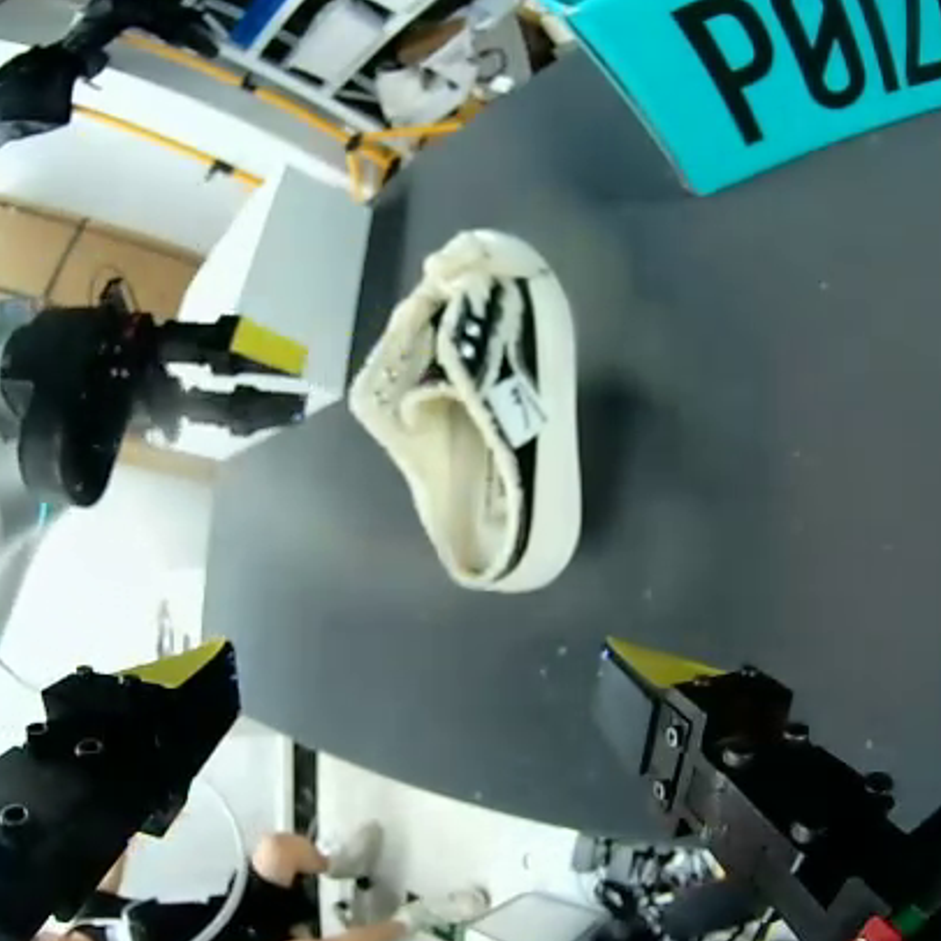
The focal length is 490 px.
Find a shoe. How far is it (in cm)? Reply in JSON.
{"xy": [462, 392], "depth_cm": 24.0}
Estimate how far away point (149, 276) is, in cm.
141.0
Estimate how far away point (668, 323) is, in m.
0.252
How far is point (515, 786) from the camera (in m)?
0.253
